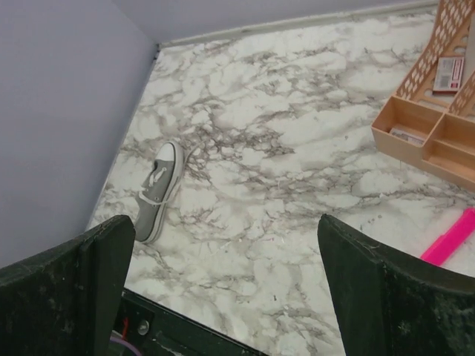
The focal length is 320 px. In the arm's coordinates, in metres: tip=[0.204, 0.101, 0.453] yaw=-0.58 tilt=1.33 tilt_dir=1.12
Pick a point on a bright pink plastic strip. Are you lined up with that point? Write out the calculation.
Bright pink plastic strip: at (442, 248)
Spot straight below the gripper: (369, 294)
Gap right in the image ≈ 0.113 m
Gap up in the image ≈ 0.055 m
Image right, in the arm's axes = (cos(yaw), sin(yaw)) = (cos(-0.58), sin(-0.58)) = (0.836, -0.548)
Image up, in the arm's axes = (-sin(yaw), cos(yaw)) = (0.548, 0.836)
Move = gap right × image right + gap up × image up = 0.113 × (0.836, -0.548) + 0.055 × (0.548, 0.836) = (0.125, -0.016) m
New position = tip + move = (0.204, 0.101) + (0.125, -0.016) = (0.329, 0.085) m
Distance to move = √(0.125² + (-0.016)²) = 0.126 m
Lined up (within 0.02 m)? 0.126 ≥ 0.02, so no
